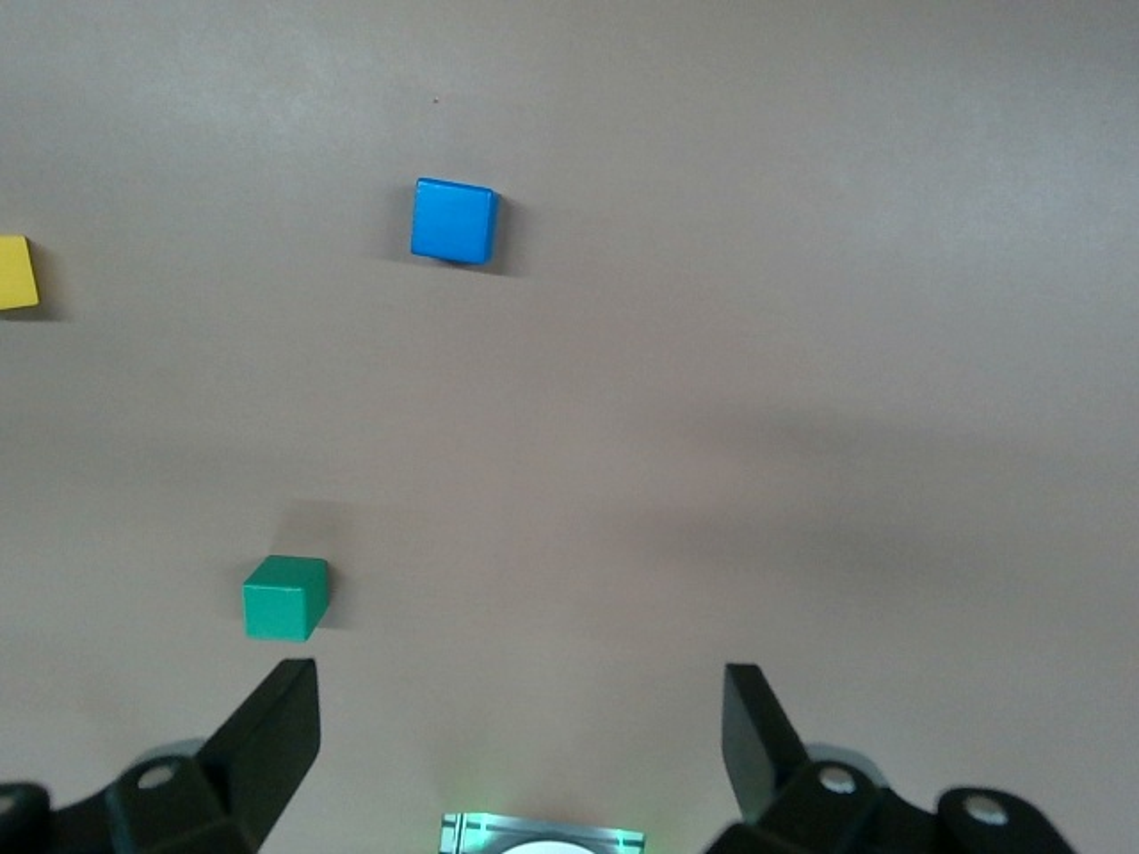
1. If the robot exchanged the positions of the yellow block at (x=18, y=283) and the green cube at (x=287, y=591), would the green cube at (x=287, y=591) appear on the left or right of the yellow block at (x=18, y=283)?
Left
2. A card covers exactly one half of the image, left or right. Which half must it be if the green cube at (x=287, y=591) is hidden?
Left
3. Which half of the photo should I crop off to keep the yellow block at (x=18, y=283), left or right?
Right
4. In pixel coordinates with the origin at the top-left and y increasing downward, which has the smaller y value: the green cube at (x=287, y=591) or the yellow block at (x=18, y=283)?
The yellow block
